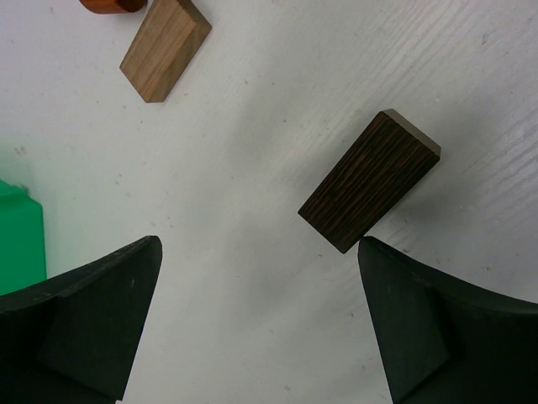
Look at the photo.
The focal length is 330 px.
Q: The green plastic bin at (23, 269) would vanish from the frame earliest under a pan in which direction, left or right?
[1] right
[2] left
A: [1]
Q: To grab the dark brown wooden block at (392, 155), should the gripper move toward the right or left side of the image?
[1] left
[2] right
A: [2]
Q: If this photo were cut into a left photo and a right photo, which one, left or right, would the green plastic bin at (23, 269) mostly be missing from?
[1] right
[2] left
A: [1]
